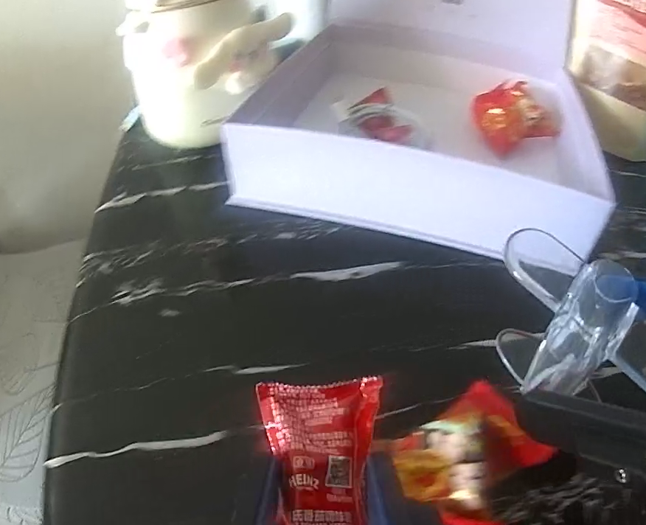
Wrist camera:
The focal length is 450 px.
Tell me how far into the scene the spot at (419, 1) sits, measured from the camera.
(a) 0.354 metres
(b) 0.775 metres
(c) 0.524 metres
a
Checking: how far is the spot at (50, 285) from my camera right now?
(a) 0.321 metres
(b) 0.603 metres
b
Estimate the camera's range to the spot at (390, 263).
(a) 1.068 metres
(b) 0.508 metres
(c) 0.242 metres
c
